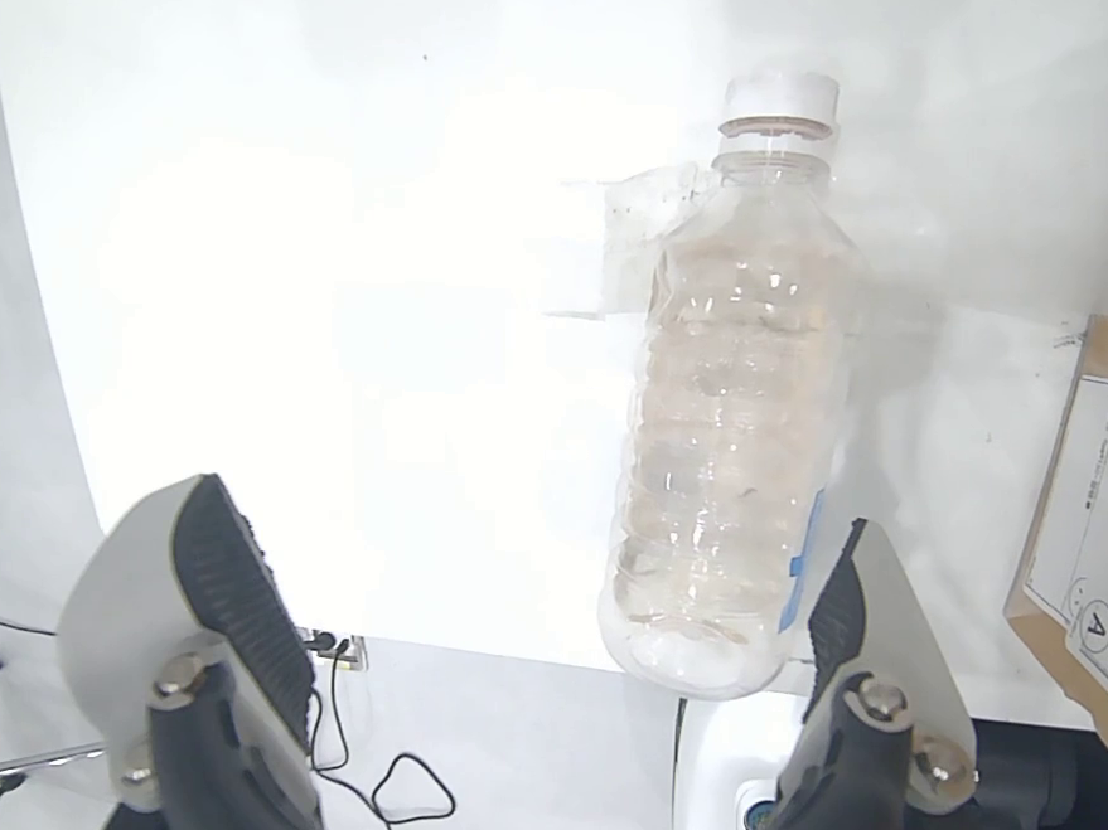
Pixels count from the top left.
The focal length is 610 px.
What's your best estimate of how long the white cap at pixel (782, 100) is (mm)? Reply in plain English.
Measured along its longest side, the white cap at pixel (782, 100) is about 28 millimetres.

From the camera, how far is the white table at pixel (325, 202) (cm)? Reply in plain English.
Along the camera's viewing axis, the white table at pixel (325, 202) is 23.1 centimetres out.

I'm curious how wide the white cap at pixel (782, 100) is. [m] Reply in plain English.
The width of the white cap at pixel (782, 100) is 0.019 metres.

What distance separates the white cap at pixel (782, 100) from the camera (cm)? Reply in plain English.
The camera is separated from the white cap at pixel (782, 100) by 14.6 centimetres.

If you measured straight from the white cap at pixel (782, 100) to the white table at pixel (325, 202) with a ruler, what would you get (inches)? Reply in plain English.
From the white cap at pixel (782, 100) to the white table at pixel (325, 202) it is 6.6 inches.

